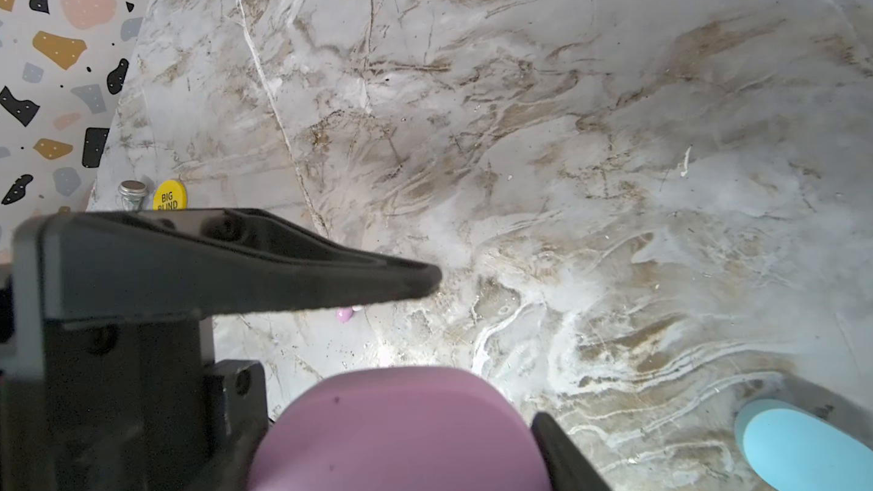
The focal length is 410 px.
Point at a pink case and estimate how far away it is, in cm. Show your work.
Pixel: (393, 473)
Endpoints: (250, 469), (547, 469)
Size in the image = 547 - 250 = 297 px
True size ≈ 5.6 cm
Depth = focal length · true size / size in the image = 410 · 5.6 / 297 = 7.7 cm
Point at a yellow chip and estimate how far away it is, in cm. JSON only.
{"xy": [169, 196], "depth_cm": 46.6}
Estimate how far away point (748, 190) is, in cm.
24.7
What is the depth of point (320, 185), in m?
0.383
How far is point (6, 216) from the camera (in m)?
0.534
